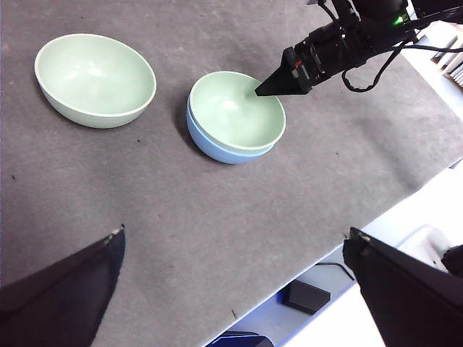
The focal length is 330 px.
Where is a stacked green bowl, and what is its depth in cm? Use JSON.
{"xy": [236, 112], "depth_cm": 52.2}
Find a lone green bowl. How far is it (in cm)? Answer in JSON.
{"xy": [94, 76], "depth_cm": 45.7}
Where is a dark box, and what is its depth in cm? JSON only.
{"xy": [308, 296], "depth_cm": 132.1}
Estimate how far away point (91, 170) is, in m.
0.40
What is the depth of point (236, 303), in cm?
38.4
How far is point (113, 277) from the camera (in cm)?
11.9
